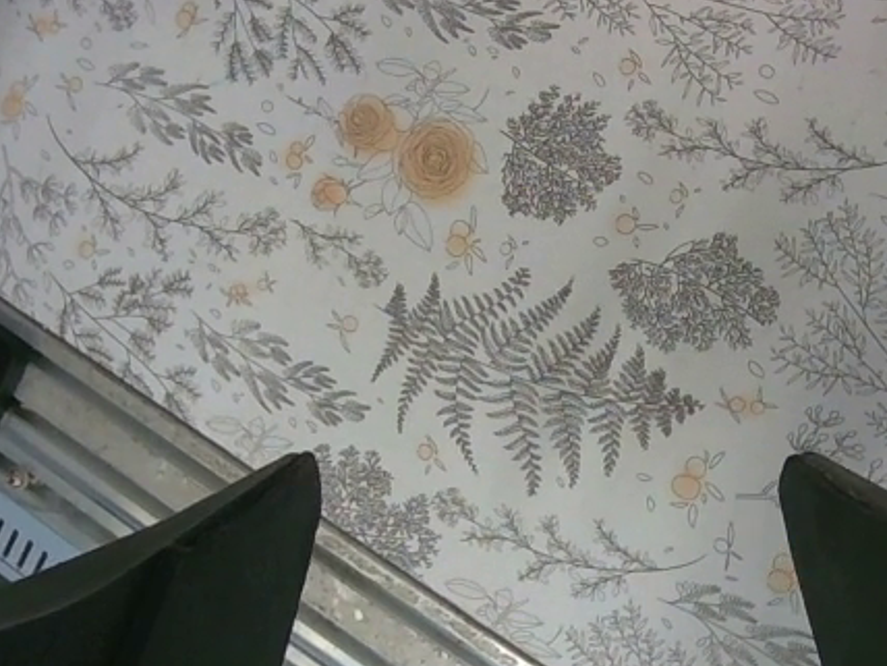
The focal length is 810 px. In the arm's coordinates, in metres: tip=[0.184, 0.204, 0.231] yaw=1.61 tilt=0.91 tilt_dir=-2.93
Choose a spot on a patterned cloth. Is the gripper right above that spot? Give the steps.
Patterned cloth: at (411, 164)
Where the gripper would land: (665, 411)
Gap right in the image ≈ -0.121 m
Gap up in the image ≈ 0.119 m
Image right, in the arm's axes = (cos(yaw), sin(yaw)) = (cos(1.61), sin(1.61)) = (-0.039, 0.999)
Image up, in the arm's axes = (-sin(yaw), cos(yaw)) = (-0.999, -0.039)
Move = gap right * image right + gap up * image up = -0.121 * (-0.039, 0.999) + 0.119 * (-0.999, -0.039) = (-0.114, -0.126) m
New position = tip + move = (0.184, 0.204) + (-0.114, -0.126) = (0.070, 0.078) m
Distance to move = sqrt((-0.114)^2 + (-0.126)^2) = 0.170 m
Lined up (within 0.02 m)? 0.170 >= 0.02, so no
